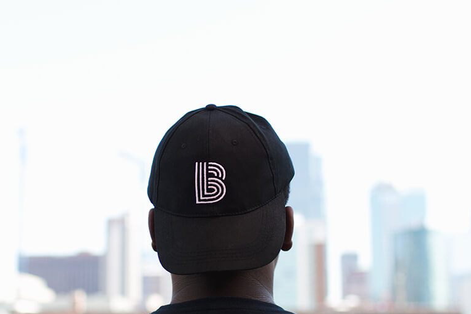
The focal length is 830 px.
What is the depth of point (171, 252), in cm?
109.0
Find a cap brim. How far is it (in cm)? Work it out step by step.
Pixel: (220, 239)
Edges: (156, 247), (284, 232)
Span in pixels = √((284 − 156)² + (247 − 232)²) = 129 px
Real span ≈ 16.9 cm
Distance = focal length × real span ÷ span in pixels = 830 × 16.9 ÷ 129 = 108.7 cm
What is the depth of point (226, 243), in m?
1.087
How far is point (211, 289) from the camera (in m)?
1.088
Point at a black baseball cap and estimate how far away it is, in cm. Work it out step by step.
Pixel: (219, 192)
Edges: (208, 271), (231, 107)
Span in pixels = √((231 − 208)² + (271 − 107)²) = 166 px
Real span ≈ 21.7 cm
Distance = focal length × real span ÷ span in pixels = 830 × 21.7 ÷ 166 = 108.5 cm
